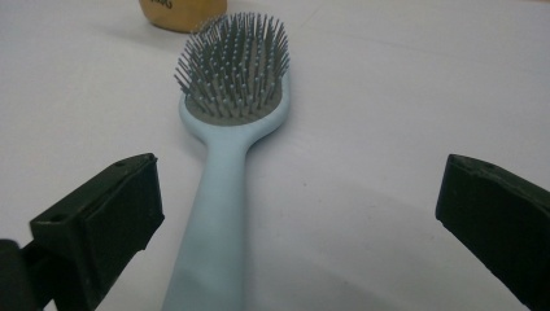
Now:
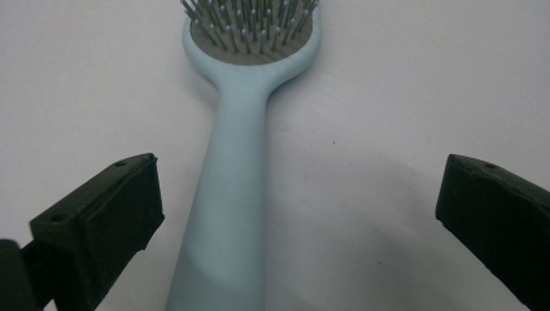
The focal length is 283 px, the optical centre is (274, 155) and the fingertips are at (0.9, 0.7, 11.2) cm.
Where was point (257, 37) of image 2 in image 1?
[237, 104]
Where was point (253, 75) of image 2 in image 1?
[235, 133]
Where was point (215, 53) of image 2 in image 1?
[205, 118]
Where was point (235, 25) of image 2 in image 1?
[220, 96]
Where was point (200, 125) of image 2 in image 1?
[191, 175]
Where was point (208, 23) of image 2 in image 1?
[198, 96]
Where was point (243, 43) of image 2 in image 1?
[225, 109]
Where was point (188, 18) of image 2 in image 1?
[183, 93]
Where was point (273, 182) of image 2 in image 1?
[252, 219]
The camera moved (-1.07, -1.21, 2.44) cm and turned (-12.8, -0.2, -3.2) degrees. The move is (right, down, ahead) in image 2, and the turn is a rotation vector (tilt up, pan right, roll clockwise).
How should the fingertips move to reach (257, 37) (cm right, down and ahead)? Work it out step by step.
Same point in image 1: (237, 104)
Lens distortion: small
Corrected for the turn = (237, 104) rotated by (12.8, 0.2, 3.2) degrees = (240, 33)
Shift in x = 240 - 257 = -17 px
Pixels from centre = 240 - 274 = -34 px
Depth = (focal length * move right - pixels from centre * move ahead) / shift = (283 * (-1.07) - (-34) * 2.44) / (-17) = (-302.81 - (-82.96)) / (-17) = -219.85 / (-17) = 12.9 cm
Right of the camera = (x - centre x) * depth / focal length = (257 - 274) * 12.9 / 283 = -0.8 cm
Down from the camera = (y - centre y) * depth / focal length = (37 - 155) * 12.9 / 283 = -5.4 cm
From the fingertips = (right, down, depth) - fingertips = (-0.8, -5.4, 12.9) - (0.9, 0.7, 11.2) = (-1.7, -6.1, 1.7) cm
Between the fingers? no
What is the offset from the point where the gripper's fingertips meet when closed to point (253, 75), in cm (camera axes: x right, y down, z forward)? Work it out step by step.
Same point in image 1: (235, 133)
Lens distortion: small
Corrected for the turn = (235, 133) rotated by (12.8, 0.2, 3.2) degrees = (237, 65)
Shift in x = 237 - 253 = -16 px
Pixels from centre = 237 - 274 = -37 px
Depth = (focal length * move right - pixels from centre * move ahead) / shift = (283 * (-1.07) - (-37) * 2.44) / (-16) = (-302.81 - (-90.28)) / (-16) = -212.53 / (-16) = 13.3 cm
Right of the camera = (x - centre x) * depth / focal length = (253 - 274) * 13.3 / 283 = -1.0 cm
Down from the camera = (y - centre y) * depth / focal length = (75 - 155) * 13.3 / 283 = -3.8 cm
From the fingertips = (right, down, depth) - fingertips = (-1.0, -3.8, 13.3) - (0.9, 0.7, 11.2) = (-1.9, -4.5, 2.1) cm
Between the fingers? no
